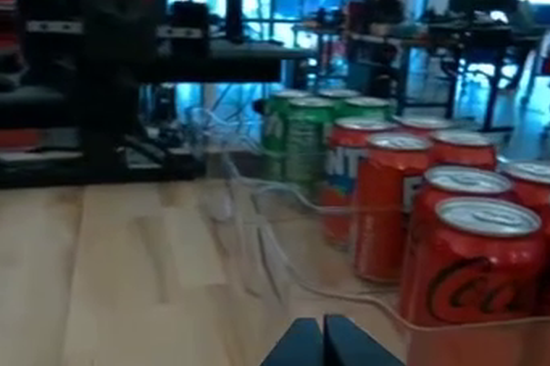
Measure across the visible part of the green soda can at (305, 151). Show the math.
Real size ≈ 10.7 cm
Opposite edges: (300, 189), (313, 97)
Size in pixels = √((313 - 300)² + (189 - 97)²) = 93 px
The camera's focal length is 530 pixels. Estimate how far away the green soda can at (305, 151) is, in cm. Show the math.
Depth = focal length · real size / size in pixels = 530 · 10.7 / 93 = 61.0 cm
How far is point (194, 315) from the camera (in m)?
0.421
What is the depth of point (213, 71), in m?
1.060
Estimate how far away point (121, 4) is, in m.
0.507
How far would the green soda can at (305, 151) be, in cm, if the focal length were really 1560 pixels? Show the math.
Depth = focal length · real size / size in pixels = 1560 · 10.7 / 93 = 179.5 cm
